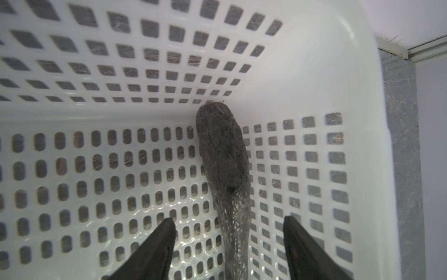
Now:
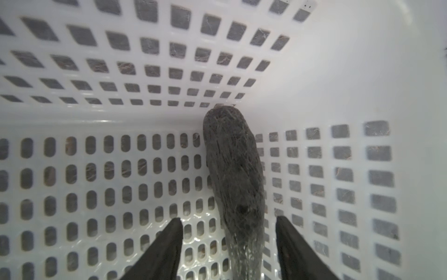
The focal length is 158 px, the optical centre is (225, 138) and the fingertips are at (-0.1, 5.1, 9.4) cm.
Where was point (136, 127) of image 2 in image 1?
[136, 122]
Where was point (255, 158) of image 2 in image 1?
[241, 146]
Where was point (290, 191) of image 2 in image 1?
[271, 174]
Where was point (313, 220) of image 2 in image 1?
[289, 196]
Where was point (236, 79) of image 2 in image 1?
[224, 79]
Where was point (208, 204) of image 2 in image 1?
[202, 189]
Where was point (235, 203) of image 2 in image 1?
[224, 184]
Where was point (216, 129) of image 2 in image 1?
[207, 122]
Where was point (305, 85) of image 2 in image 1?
[280, 84]
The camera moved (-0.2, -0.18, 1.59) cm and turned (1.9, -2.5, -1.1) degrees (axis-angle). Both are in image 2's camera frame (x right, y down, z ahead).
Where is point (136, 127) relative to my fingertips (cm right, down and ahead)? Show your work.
Match in image 1: (136, 122)
Lens distortion: small
Without the rotation = (136, 122) rotated by (-1.9, 2.5, 1.1) degrees = (145, 126)
Shift in x = 145 - 136 = 9 px, too small to triangulate
Estimated depth ~ 10.5 cm
Right of the camera ~ -6.0 cm
Down from the camera ~ -0.6 cm
Offset = (right, down, depth) - fingertips = (-6.0, -0.6, 10.5) - (-0.1, 5.1, 9.4) = (-5.9, -5.7, 1.1) cm
If I closed now, would that point be between the fingertips? no
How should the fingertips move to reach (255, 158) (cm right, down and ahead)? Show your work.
Match in image 1: (241, 146)
Lens distortion: small
Without the rotation = (241, 146) rotated by (-1.9, 2.5, 1.1) degrees = (248, 152)
Shift in x = 248 - 255 = -7 px, too small to triangulate
Estimated depth ~ 10.5 cm
Right of the camera = (x - centre x) * depth / focal length = (255 - 225) * 10.5 / 158 = 2.0 cm
Down from the camera = (y - centre y) * depth / focal length = (158 - 138) * 10.5 / 158 = 1.3 cm
Offset = (right, down, depth) - fingertips = (2.0, 1.3, 10.5) - (-0.1, 5.1, 9.4) = (2.1, -3.8, 1.1) cm
If I closed now, would that point be between the fingertips? no
